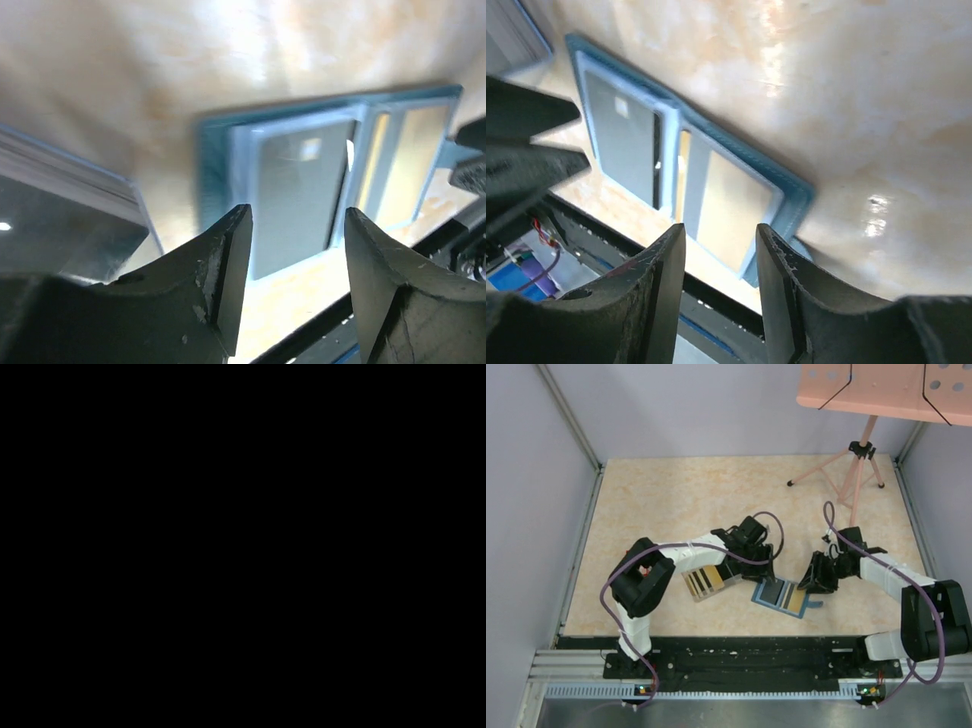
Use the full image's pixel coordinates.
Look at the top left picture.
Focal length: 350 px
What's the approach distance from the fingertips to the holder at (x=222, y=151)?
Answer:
1.9 centimeters
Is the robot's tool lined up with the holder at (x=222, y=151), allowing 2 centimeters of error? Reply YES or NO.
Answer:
NO
